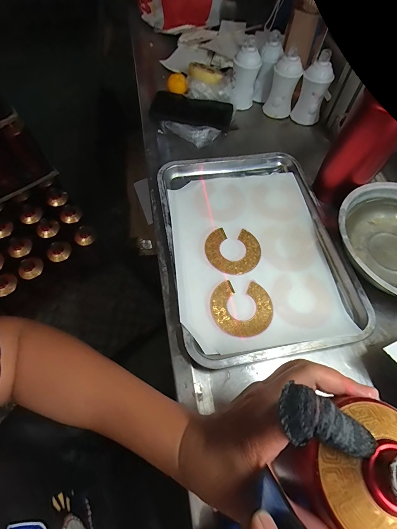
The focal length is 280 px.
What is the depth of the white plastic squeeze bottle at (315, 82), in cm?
54.3
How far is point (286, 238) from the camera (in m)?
0.41
